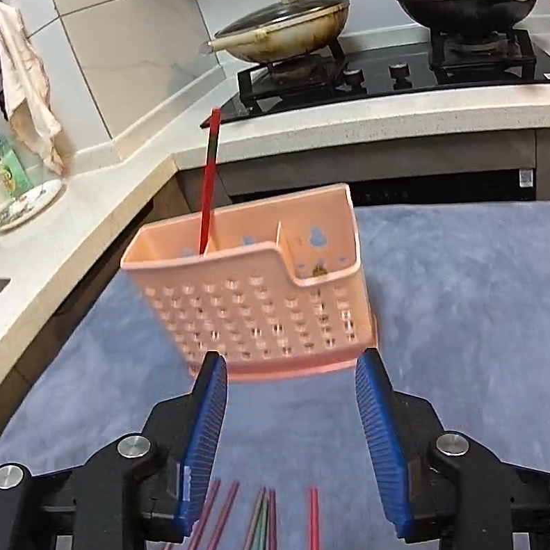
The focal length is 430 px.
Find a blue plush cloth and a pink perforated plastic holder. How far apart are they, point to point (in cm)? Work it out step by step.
Blue plush cloth: pixel (529, 319), depth ≈ 35.3 cm
Pink perforated plastic holder: pixel (274, 297), depth ≈ 32.8 cm
Offset in the image plane ≈ 23.5 cm
Depth offset = 35.3 − 32.8 = 2.5 cm
Straight-line distance = √(offset in the image plane² + depth offset²) = √(23.5² + 2.5²) = 23.6 cm
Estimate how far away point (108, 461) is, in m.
0.071
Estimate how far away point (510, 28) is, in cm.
71.6
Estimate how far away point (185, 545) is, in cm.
27.2
